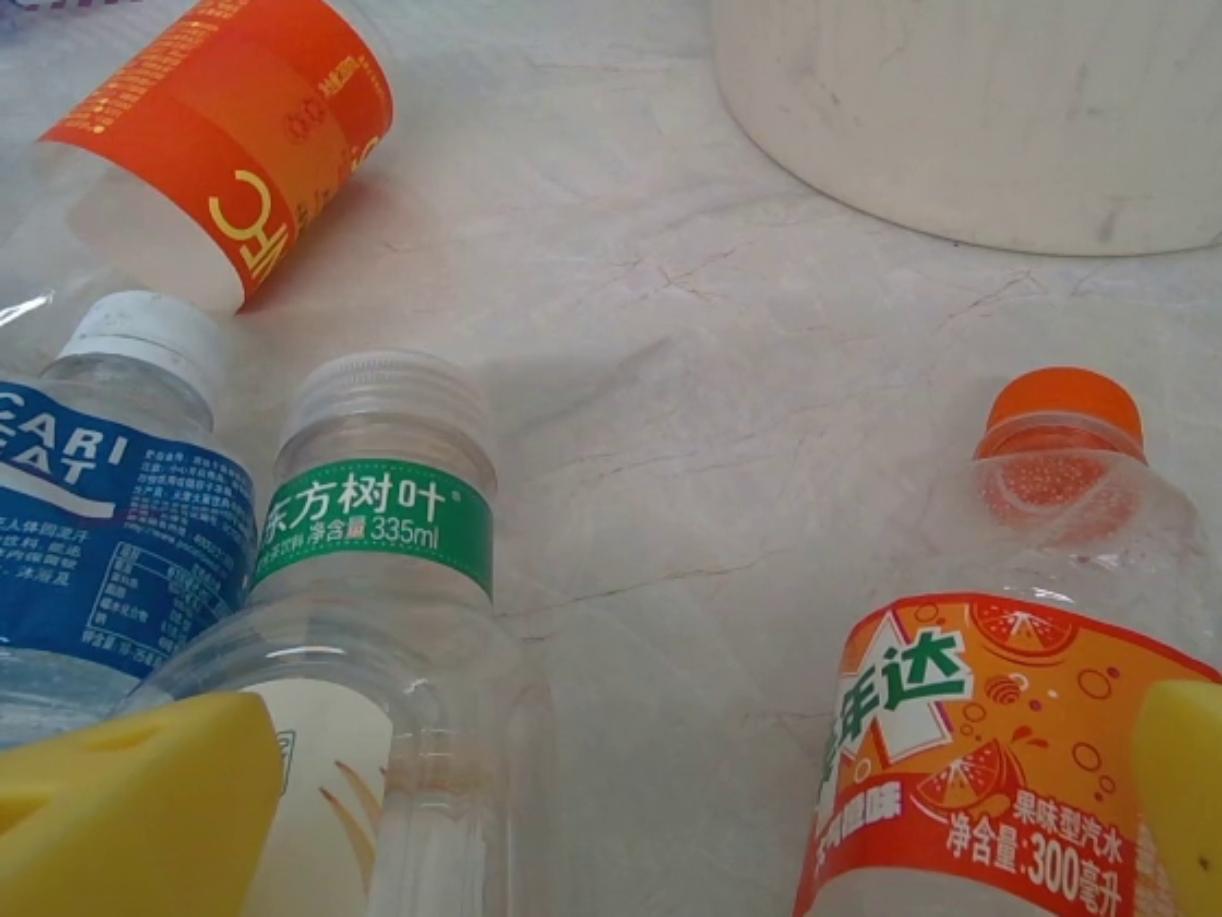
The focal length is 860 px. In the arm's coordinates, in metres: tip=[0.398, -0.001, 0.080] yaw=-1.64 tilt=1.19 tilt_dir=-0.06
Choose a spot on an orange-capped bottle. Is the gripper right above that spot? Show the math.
Orange-capped bottle: at (1009, 745)
Spot straight below the gripper: (717, 887)
Offset right in the image ≈ 0.037 m
Offset up in the image ≈ 0.004 m
Image right, in the arm's axes = (cos(yaw), sin(yaw)) = (cos(-1.64), sin(-1.64)) = (-0.069, -0.998)
Image up, in the arm's axes = (-sin(yaw), cos(yaw)) = (0.998, -0.069)
Move = offset right * image right + offset up * image up = 0.037 * (-0.069, -0.998) + 0.004 * (0.998, -0.069) = (0.001, -0.037) m
Goal = tip + move = (0.398, -0.001) + (0.001, -0.037) = (0.399, -0.038) m
Length of the move = sqrt(0.001^2 + (-0.037)^2) = 0.037 m
Lined up (within 0.02 m)? 0.037 >= 0.02, so no
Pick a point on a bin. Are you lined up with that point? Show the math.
Bin: at (1048, 79)
Spot straight below the gripper: (717, 887)
Offset right in the image ≈ 0.084 m
Offset up in the image ≈ 0.154 m
Image right, in the arm's axes = (cos(yaw), sin(yaw)) = (cos(-1.64), sin(-1.64)) = (-0.069, -0.998)
Image up, in the arm's axes = (-sin(yaw), cos(yaw)) = (0.998, -0.069)
Move = offset right * image right + offset up * image up = 0.084 * (-0.069, -0.998) + 0.154 * (0.998, -0.069) = (0.148, -0.094) m
Goal = tip + move = (0.398, -0.001) + (0.148, -0.094) = (0.546, -0.095) m
Length of the move = sqrt(0.148^2 + (-0.094)^2) = 0.175 m
Lined up (within 0.02 m)? 0.175 >= 0.02, so no
